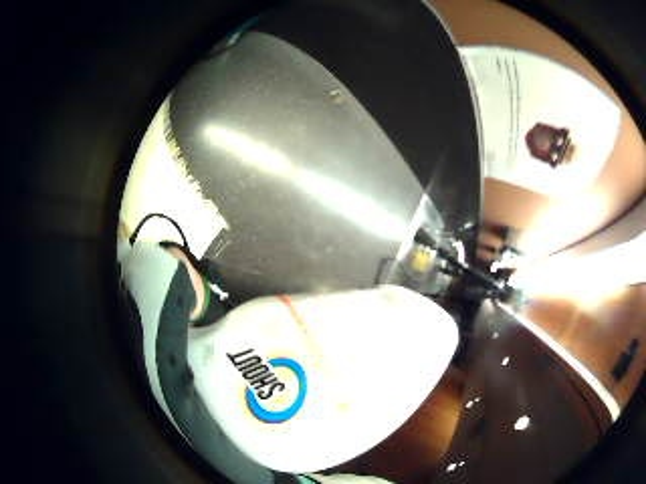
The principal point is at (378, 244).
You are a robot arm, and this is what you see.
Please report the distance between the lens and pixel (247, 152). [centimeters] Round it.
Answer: I'd estimate 15 centimeters.
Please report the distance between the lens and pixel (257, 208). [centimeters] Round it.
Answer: I'd estimate 19 centimeters.
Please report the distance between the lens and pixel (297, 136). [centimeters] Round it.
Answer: I'd estimate 19 centimeters.
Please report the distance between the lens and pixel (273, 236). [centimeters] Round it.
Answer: I'd estimate 22 centimeters.
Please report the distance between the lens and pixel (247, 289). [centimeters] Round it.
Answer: I'd estimate 20 centimeters.
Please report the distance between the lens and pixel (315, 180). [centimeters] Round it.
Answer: I'd estimate 24 centimeters.
